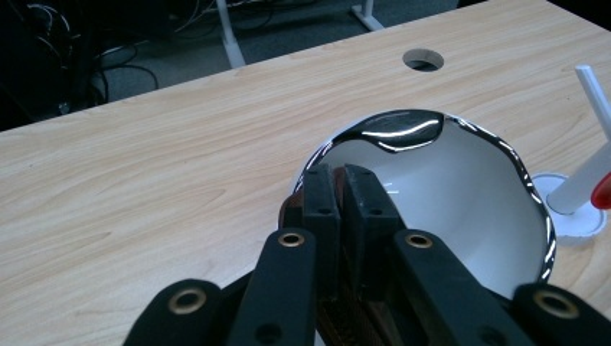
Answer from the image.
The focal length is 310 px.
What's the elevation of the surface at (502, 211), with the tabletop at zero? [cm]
7.4
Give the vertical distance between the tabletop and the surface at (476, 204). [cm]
6.2
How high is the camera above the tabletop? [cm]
22.9
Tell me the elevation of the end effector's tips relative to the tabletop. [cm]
13.4
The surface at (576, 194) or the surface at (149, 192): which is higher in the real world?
surface at (576, 194)
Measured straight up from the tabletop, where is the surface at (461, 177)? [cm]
7.1
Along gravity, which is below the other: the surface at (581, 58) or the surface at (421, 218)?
surface at (581, 58)
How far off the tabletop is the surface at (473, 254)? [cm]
4.6
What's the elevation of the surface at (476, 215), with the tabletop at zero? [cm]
5.7
